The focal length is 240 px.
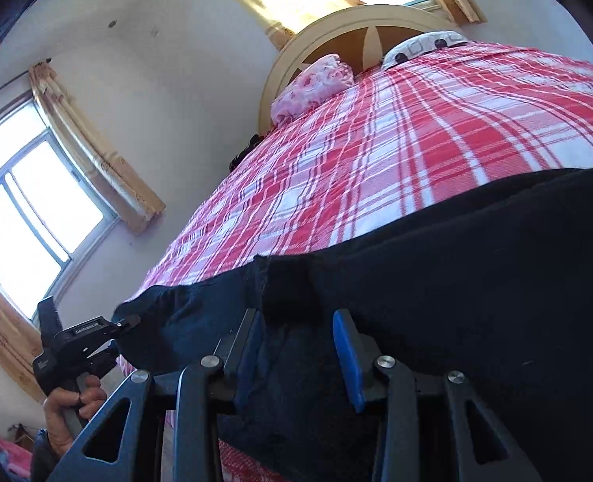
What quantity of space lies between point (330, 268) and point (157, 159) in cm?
200.3

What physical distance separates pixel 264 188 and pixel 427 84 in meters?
0.477

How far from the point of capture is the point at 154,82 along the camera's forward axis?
5.641 ft

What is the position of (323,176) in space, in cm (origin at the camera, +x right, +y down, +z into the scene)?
(4.1, -9.7, 35.7)

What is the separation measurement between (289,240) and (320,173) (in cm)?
15.1

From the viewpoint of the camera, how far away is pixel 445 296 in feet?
0.322

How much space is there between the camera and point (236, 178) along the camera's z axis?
33.95 inches

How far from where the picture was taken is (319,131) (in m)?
0.597

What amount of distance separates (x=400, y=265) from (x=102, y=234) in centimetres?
172.8

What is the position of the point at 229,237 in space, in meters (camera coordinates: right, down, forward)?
(-0.117, -0.006, 0.413)

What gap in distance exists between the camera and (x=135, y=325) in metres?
0.258

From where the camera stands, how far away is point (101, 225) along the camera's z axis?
127.0 centimetres

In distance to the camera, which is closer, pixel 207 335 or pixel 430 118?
pixel 207 335

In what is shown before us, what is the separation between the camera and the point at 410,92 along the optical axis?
44.9 centimetres

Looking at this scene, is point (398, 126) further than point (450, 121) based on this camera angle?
Yes

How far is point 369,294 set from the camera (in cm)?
12.8

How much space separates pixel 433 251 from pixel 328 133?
0.495 m

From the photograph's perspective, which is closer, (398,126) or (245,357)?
(245,357)

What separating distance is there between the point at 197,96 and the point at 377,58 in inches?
63.50

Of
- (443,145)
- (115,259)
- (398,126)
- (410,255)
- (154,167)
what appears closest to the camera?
(410,255)

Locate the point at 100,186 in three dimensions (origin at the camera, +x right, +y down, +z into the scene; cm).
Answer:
(-129.6, -38.2, 118.7)

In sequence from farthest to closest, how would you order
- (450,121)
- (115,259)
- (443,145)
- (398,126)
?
(115,259) > (398,126) > (450,121) > (443,145)

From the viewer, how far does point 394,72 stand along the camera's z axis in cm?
82.8
